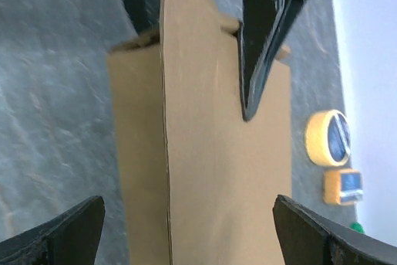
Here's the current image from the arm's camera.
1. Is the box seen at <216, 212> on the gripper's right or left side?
Right
